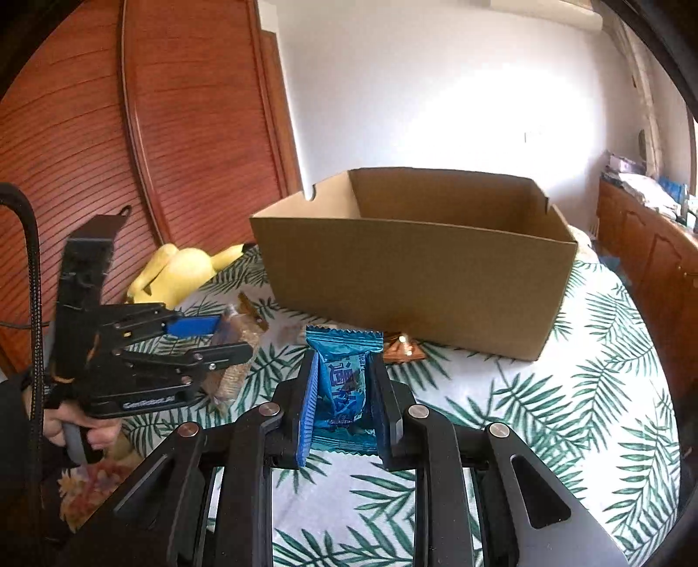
Q1. What depth does the camera see the small pale wrapped snack at (x=289, y=334) at?
A1. roughly 28.9 centimetres

Q2. What's the camera depth reading for the spot at pixel (x=494, y=367)?
A2. roughly 20.7 centimetres

Q3. How far from the camera would you say the wooden door at (x=131, y=153) is?
A3. roughly 58.2 centimetres

Q4. Distance of the blue candy packet at (x=342, y=379) from the lens?
A4. roughly 11.0 centimetres

Q5. Give me the range from the camera to the spot at pixel (x=173, y=401).
A5. roughly 12.5 centimetres

Q6. Does the spot at pixel (x=252, y=372) fall at a range of less than 20 centimetres from the camera? (yes/no)
A6. no

Q7. does the spot at pixel (x=169, y=361) exceed 30 centimetres in distance from the camera
(yes/no)
A7. no

Q8. How far away from the viewer does the spot at pixel (x=464, y=349) sit?
A8. roughly 23.2 centimetres

